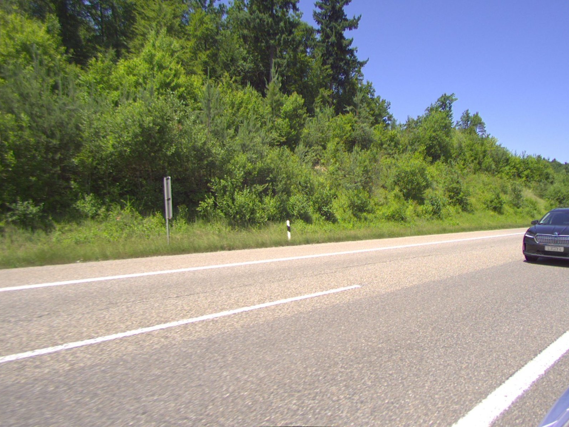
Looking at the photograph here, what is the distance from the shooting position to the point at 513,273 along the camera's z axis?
8.12 m

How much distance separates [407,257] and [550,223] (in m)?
4.30

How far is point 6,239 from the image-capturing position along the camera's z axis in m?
12.2

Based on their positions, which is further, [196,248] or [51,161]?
[51,161]

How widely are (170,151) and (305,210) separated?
27.5 ft

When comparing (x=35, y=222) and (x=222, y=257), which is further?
(x=35, y=222)

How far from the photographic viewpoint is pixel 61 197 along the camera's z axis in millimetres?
14263

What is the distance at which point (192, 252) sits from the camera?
12.3 meters

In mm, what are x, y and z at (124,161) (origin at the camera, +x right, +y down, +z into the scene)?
(-7581, -2391, 17052)

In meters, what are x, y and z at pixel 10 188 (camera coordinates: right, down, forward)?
(-9.64, -0.85, 12.83)

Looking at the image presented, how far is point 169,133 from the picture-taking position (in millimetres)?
16381

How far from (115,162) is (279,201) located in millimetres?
8430

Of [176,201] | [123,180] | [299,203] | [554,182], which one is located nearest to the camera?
[123,180]

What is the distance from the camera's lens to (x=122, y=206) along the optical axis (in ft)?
51.3

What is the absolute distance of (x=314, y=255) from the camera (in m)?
11.5

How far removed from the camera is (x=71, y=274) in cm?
804

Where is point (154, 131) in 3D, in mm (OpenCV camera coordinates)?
(-5917, -3599, 16359)

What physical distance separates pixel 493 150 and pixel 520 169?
11206 mm

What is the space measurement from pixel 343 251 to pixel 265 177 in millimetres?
8967

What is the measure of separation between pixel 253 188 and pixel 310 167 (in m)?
6.95

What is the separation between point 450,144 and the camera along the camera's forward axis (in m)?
49.2

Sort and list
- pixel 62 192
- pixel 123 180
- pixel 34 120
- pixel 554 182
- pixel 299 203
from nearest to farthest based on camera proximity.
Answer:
pixel 34 120
pixel 62 192
pixel 123 180
pixel 299 203
pixel 554 182
